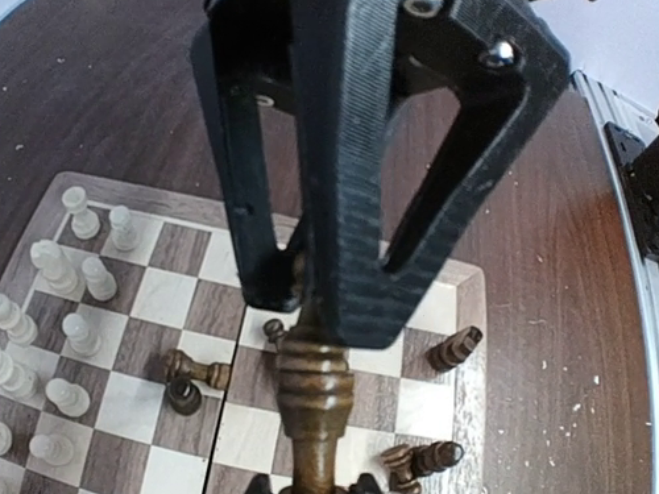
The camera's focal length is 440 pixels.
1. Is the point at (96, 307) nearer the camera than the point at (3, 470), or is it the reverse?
The point at (3, 470).
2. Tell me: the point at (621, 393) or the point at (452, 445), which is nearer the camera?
The point at (452, 445).
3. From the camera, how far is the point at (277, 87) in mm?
115 mm.
